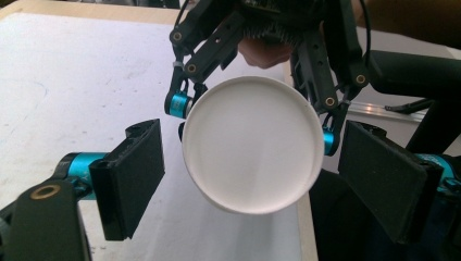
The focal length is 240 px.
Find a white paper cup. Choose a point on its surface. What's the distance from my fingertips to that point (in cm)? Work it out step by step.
Where the fingertips would meet: pixel (250, 145), depth ≈ 11.4 cm
White paper cup: pixel (253, 145), depth ≈ 8.9 cm
Forward = object depth − fingertip depth = 8.9 − 11.4 = -2.5 cm
Right of the fingertips ≈ -0.1 cm
Down from the fingertips ≈ -0.2 cm
Total distance = √(forward² + right² + down²) = √((-2.5)² + (-0.1)² + (-0.2)²) = 2.5 cm
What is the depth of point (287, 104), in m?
0.092
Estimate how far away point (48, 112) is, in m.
0.274
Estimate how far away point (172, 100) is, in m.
0.145
